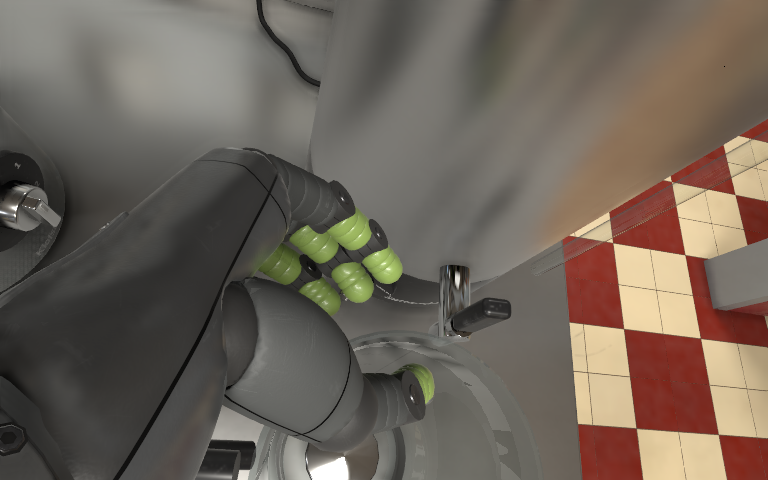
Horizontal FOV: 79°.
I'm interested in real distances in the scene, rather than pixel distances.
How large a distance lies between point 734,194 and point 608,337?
3.110 feet

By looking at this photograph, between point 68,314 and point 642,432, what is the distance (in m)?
1.73

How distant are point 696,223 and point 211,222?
2.13 meters

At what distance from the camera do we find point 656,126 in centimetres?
17.1

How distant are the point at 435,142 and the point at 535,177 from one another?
0.05 metres

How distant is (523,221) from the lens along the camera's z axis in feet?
0.83

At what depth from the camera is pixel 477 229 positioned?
0.27 metres

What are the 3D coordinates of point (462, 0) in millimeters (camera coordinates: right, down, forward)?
(27, -82, 159)

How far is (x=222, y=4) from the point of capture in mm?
530

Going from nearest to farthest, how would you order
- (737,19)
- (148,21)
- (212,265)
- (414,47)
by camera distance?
(212,265) → (737,19) → (414,47) → (148,21)

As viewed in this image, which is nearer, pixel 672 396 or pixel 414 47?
pixel 414 47

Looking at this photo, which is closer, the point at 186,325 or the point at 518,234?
the point at 186,325

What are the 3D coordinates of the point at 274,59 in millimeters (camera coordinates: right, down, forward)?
(-122, -201, 521)

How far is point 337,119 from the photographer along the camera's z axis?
0.933ft

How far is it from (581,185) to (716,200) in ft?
6.87

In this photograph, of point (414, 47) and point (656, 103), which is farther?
point (414, 47)

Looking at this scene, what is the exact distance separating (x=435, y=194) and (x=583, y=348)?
144.7 centimetres

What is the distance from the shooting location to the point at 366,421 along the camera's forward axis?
12.3cm

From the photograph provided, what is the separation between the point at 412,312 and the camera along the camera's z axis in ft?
1.50

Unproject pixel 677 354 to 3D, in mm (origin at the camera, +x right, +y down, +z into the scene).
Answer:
(997, 389, 1587)

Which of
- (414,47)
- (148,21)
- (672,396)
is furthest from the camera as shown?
(672,396)

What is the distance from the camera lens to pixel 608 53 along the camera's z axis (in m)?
0.15

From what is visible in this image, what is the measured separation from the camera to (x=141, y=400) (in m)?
0.07
